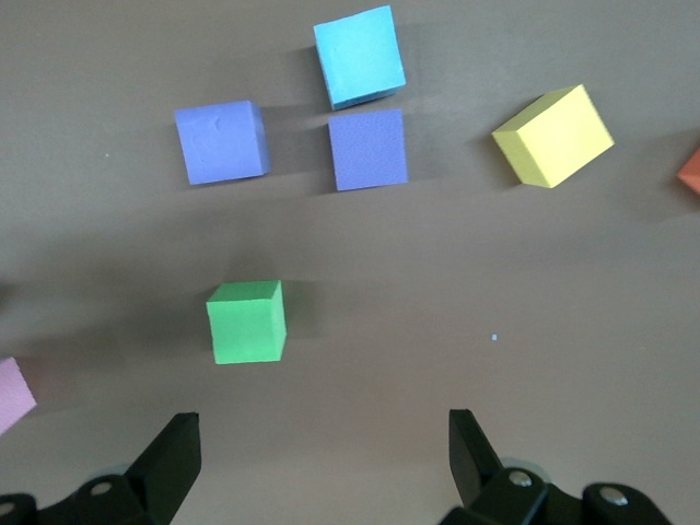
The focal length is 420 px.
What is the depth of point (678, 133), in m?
0.41
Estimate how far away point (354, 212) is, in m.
0.42
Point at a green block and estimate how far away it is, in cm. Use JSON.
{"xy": [246, 311], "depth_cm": 38.0}
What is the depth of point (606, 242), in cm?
43.9
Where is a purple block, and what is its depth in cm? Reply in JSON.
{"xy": [368, 147], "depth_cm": 34.9}
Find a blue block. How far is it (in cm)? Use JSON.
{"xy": [358, 46], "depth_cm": 33.1}
